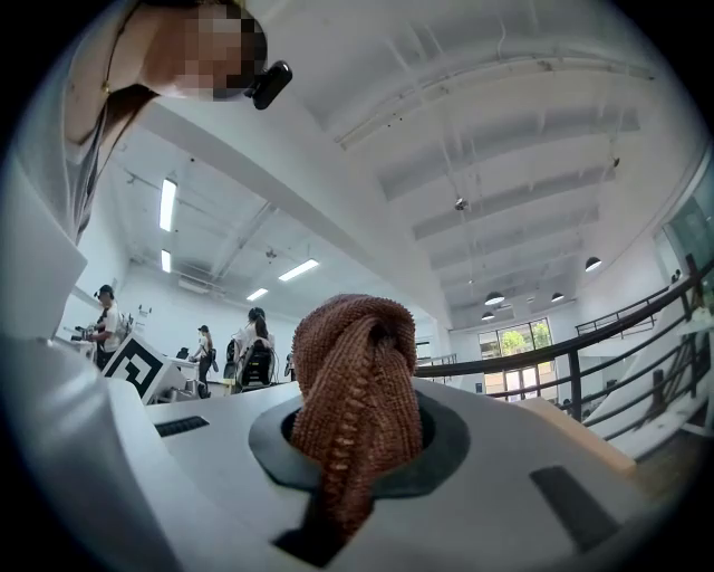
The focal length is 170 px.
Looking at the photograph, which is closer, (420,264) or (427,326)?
(420,264)

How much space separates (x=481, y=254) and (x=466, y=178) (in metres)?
2.742

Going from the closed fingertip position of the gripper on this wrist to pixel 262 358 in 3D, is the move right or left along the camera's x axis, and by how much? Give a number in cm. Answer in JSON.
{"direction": "left", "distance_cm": 86.8}

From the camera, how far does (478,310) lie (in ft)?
21.628

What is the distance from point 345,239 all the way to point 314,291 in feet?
17.313

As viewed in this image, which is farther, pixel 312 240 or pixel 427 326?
pixel 427 326

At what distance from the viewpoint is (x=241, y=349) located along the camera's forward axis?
1245 mm

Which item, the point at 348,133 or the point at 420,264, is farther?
the point at 420,264

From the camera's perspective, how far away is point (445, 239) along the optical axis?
13.223 feet

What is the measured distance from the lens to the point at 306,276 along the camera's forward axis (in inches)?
217.56

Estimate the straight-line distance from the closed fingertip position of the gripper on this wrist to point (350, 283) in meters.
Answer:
6.090

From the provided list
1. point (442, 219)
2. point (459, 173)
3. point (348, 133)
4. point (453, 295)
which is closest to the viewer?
point (348, 133)

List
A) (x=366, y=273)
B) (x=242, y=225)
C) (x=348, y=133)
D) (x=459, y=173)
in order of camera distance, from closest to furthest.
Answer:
(x=348, y=133), (x=459, y=173), (x=242, y=225), (x=366, y=273)

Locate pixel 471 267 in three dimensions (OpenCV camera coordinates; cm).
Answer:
(361.9, -67.4, 494.2)

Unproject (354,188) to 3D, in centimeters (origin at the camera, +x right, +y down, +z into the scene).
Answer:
(-8.3, -125.6, 194.2)

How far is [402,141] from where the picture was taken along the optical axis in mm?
1903

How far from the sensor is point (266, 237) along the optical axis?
3.641 m

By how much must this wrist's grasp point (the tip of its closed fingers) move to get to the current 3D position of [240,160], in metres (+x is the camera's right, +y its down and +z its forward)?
(-0.788, -0.897, 0.708)

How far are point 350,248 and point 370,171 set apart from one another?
1.594 metres

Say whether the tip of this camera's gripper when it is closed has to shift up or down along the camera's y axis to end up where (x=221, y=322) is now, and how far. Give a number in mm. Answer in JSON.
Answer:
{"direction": "down", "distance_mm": 1208}

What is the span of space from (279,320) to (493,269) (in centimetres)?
852.0

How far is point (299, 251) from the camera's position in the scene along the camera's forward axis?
169.85 inches

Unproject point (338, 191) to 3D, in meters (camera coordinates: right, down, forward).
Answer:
(-0.234, -1.019, 1.633)

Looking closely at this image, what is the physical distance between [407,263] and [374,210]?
128.1 centimetres

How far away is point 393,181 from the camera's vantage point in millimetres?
2615

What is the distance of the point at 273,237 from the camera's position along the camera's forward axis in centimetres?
367.7

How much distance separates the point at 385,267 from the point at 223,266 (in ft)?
16.900
